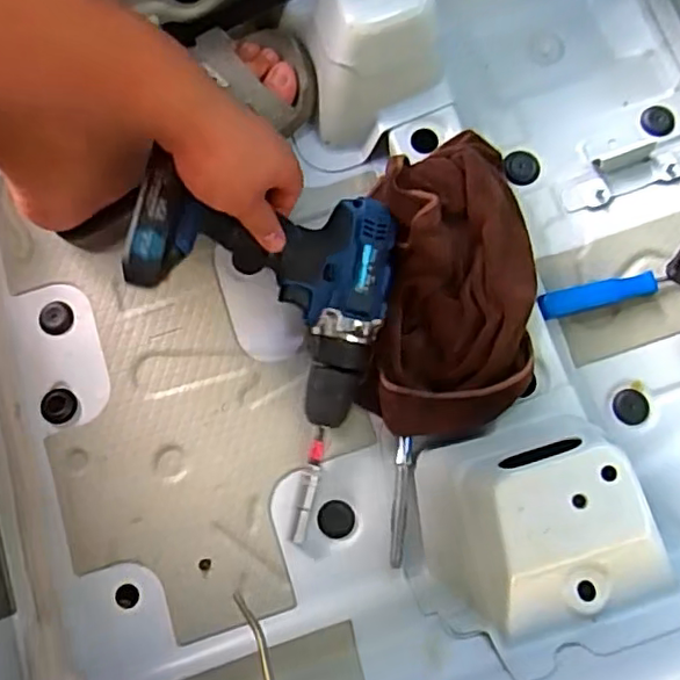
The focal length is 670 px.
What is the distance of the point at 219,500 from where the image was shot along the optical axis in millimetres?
556

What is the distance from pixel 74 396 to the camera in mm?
573

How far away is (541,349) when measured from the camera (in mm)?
539

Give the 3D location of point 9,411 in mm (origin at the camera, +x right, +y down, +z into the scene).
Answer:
(-283, 61, 573)

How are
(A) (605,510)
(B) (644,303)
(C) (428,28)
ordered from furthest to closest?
(B) (644,303) > (C) (428,28) > (A) (605,510)

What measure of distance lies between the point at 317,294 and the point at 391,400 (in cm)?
10.4

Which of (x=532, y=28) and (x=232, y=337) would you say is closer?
(x=232, y=337)

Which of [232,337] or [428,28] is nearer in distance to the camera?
[428,28]

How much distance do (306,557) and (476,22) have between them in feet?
1.698

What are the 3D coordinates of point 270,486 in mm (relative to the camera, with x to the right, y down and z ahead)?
(-57, 122, 556)

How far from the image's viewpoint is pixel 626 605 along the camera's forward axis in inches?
17.35

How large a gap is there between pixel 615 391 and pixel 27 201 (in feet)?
1.682

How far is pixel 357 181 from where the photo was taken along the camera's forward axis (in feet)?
2.008

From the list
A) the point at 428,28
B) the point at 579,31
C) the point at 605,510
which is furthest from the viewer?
the point at 579,31

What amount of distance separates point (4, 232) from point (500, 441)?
47.6 cm

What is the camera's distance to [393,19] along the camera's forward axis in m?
0.517

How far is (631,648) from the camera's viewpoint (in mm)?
416

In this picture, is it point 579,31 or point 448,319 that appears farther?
point 579,31

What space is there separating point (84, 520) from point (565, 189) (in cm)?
50.8

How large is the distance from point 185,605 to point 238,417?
0.155m

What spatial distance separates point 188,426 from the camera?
571 millimetres

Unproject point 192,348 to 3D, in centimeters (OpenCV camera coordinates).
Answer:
(-12.9, 0.8, 58.2)

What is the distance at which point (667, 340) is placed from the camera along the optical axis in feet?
1.889
